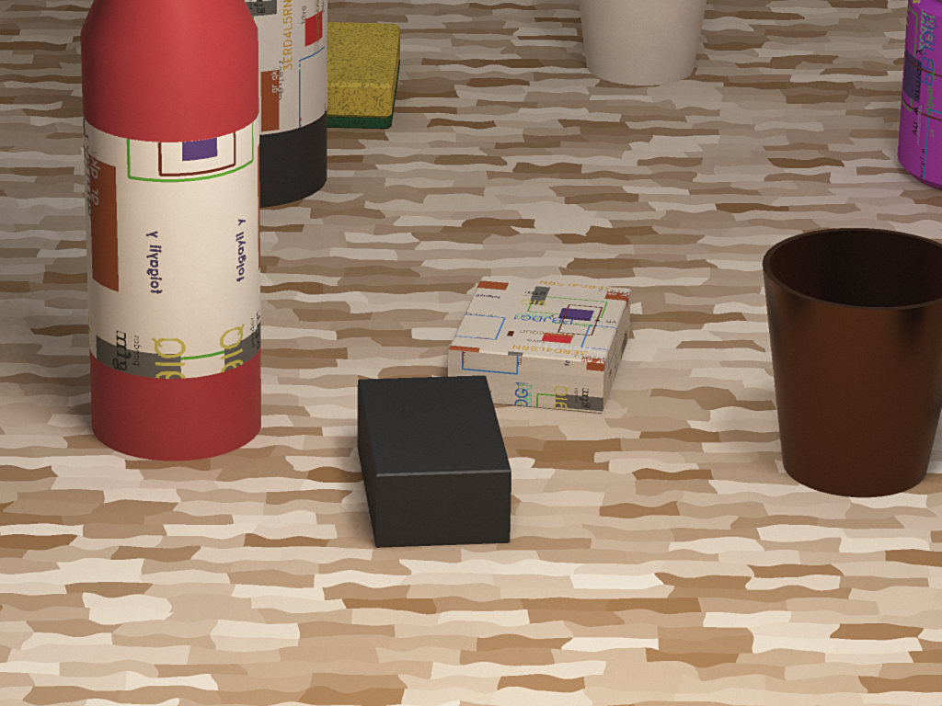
Is the distance from the camera to the cup @ x=855, y=357 smaller than the distance from the camera to the spot at x=384, y=139? (Y/N)

Y

What's the z-distance of the box @ x=433, y=461 from the camera? In m, please.

1.55 m

camera to the spot at x=851, y=476 distance pls
In m, please.

1.60 m

In this picture, how far from the camera is the spot at x=132, y=446? In m, please.

1.63 m

From the camera, how far is the spot at x=701, y=403? In m, please.

1.69 m

The spot at x=809, y=459 — depth? In m, please.

1.60 m

Please report the distance between the lens and the spot at x=926, y=244. In m, please.

1.62 m

